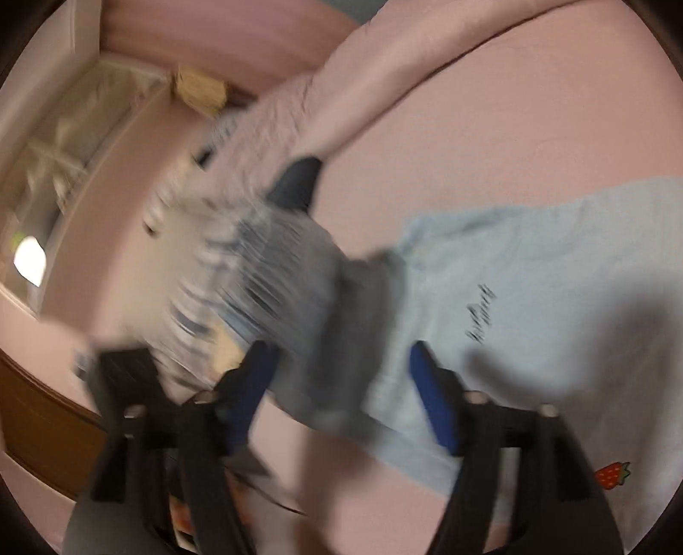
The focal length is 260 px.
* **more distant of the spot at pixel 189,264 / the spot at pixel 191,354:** the spot at pixel 189,264
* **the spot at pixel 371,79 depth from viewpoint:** 35.2 centimetres
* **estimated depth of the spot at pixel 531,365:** 10.1 centimetres
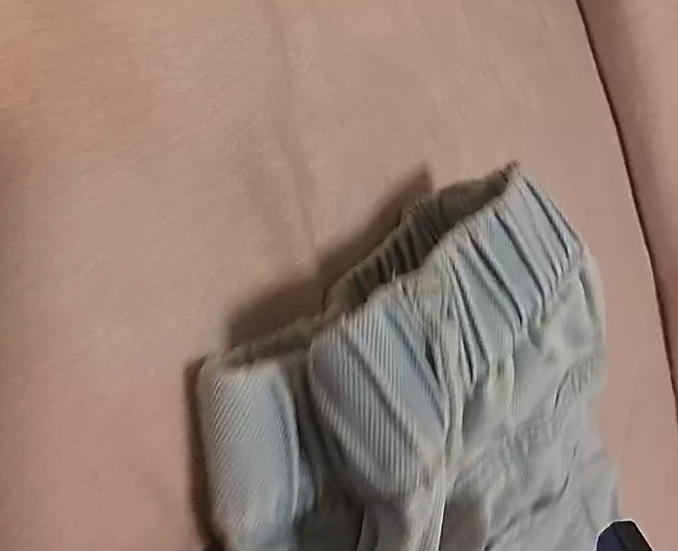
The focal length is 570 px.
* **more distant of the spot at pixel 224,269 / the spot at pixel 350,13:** the spot at pixel 350,13
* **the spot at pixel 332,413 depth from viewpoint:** 8.9 centimetres
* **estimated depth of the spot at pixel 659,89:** 35.7 centimetres
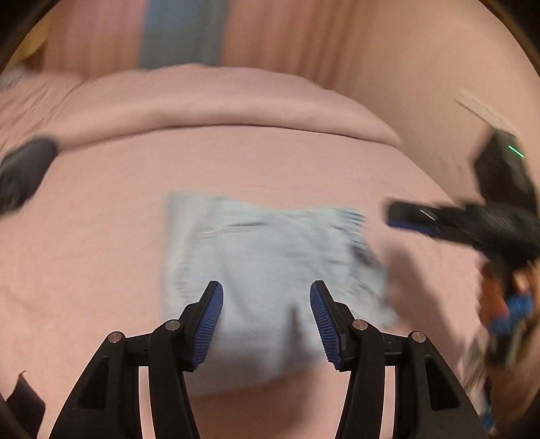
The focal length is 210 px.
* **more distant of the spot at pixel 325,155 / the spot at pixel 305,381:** the spot at pixel 325,155
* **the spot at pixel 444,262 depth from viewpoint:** 25.1 centimetres
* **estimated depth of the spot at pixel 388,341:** 6.4 centimetres
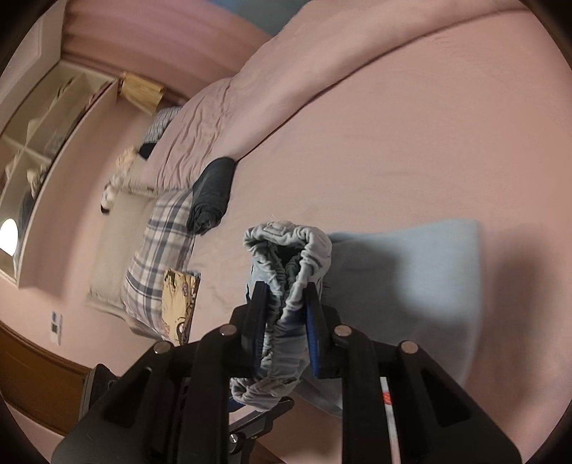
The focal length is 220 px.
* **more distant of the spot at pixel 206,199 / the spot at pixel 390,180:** the spot at pixel 206,199
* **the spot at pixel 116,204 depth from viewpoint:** 102.4 centimetres
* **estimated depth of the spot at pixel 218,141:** 66.6 centimetres
